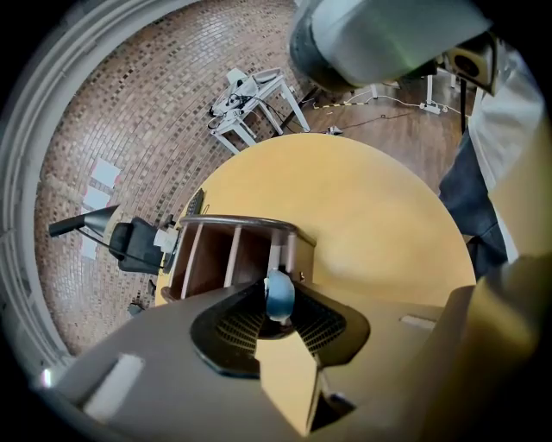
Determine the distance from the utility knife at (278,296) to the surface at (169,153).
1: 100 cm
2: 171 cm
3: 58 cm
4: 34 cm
2
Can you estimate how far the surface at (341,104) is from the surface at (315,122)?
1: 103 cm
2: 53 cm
2
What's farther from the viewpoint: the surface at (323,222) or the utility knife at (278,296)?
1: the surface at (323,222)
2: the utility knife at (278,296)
1
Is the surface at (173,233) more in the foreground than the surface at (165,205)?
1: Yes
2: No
1
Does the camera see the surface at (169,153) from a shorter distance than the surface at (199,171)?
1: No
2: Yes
2
